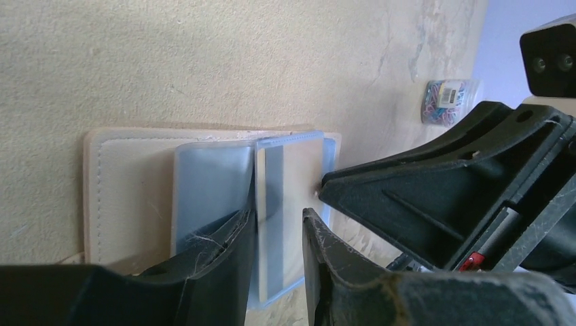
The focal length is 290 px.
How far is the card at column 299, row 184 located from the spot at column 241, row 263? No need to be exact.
7 centimeters
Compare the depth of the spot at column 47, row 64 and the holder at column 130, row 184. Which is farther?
the holder at column 130, row 184
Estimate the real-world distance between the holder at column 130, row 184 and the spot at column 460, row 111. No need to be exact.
35 centimeters
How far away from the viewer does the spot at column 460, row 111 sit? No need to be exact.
33 centimeters
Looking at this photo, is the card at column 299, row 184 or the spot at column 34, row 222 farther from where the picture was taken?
the card at column 299, row 184
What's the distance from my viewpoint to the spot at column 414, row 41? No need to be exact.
29 centimeters
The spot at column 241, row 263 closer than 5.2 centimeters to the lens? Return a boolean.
false
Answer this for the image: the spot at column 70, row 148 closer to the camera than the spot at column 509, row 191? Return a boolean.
true
